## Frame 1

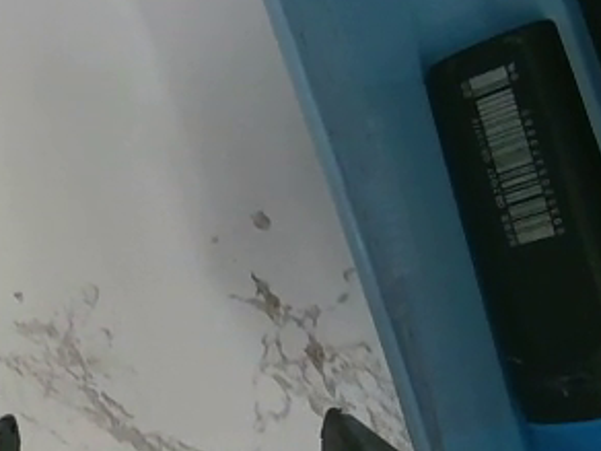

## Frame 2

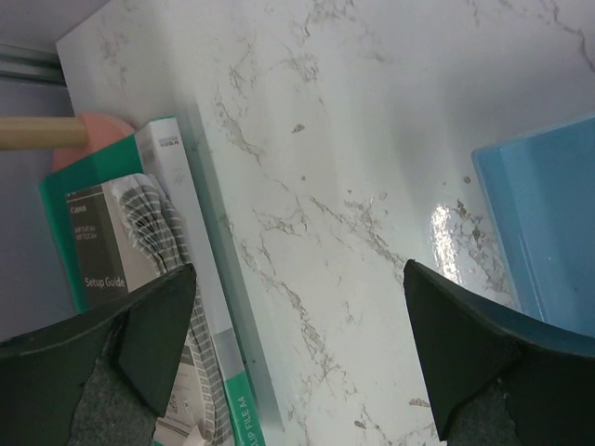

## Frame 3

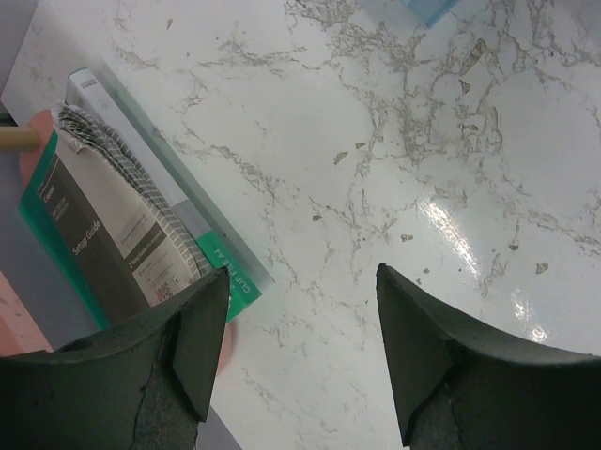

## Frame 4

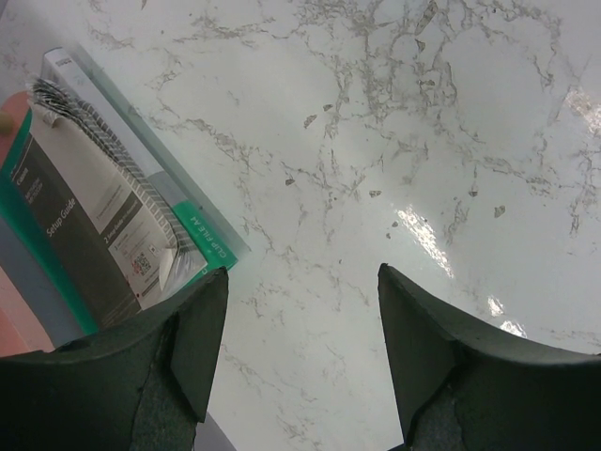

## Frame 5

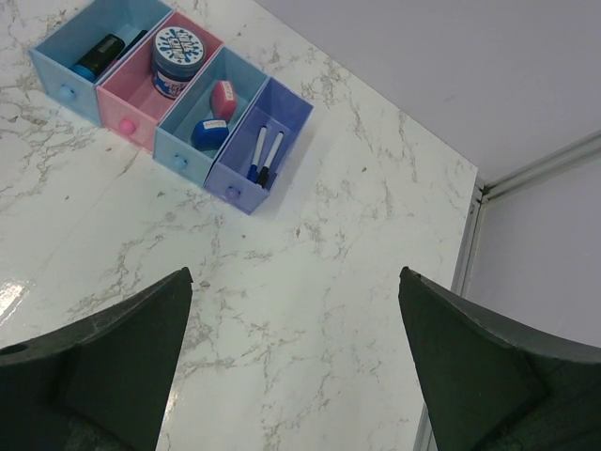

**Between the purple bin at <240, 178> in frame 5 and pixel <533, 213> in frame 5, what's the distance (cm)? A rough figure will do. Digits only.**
52

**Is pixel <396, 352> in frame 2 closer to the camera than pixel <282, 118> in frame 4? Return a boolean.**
true

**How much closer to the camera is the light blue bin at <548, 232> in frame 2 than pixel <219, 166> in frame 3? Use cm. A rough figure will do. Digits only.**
18

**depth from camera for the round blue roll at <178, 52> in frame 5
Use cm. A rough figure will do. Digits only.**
46

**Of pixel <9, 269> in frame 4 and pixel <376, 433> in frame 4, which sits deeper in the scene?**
pixel <9, 269> in frame 4

